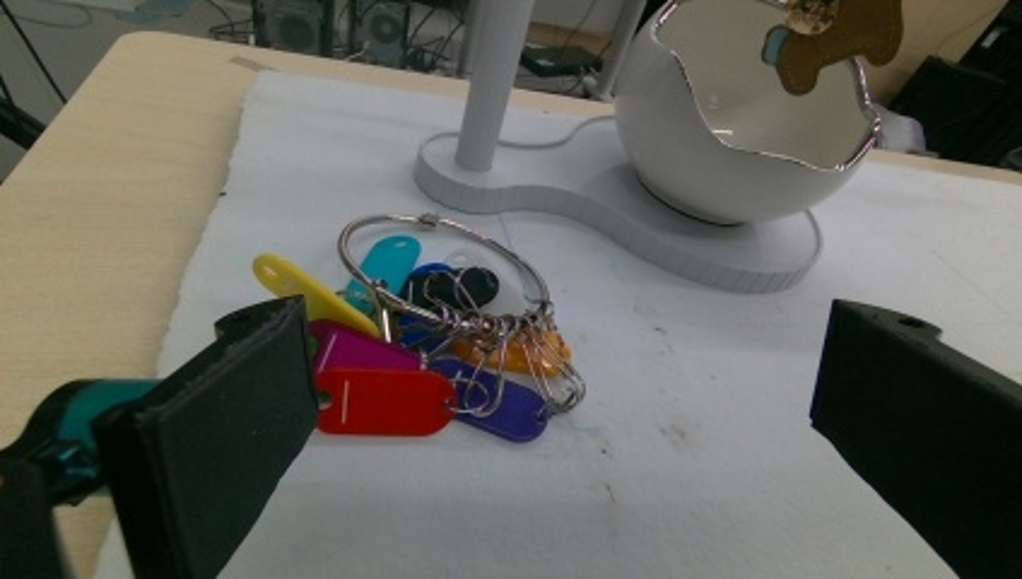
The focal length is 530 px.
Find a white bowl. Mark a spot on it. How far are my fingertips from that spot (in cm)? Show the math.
Where the fingertips would meet: at (555, 324), depth ≈ 11.4 cm
White bowl: at (685, 102), depth ≈ 24.3 cm
Ahead = object depth - fingertip depth = 24.3 - 11.4 = 12.9 cm
Right of the fingertips ≈ 7.2 cm
Down from the fingertips ≈ -9.4 cm
Distance = √(ahead² + right² + down²) = √(12.9² + 7.2² + (-9.4)²) = 17.5 cm
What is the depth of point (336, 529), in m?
0.146
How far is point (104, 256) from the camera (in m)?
0.216
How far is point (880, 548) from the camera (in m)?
0.187
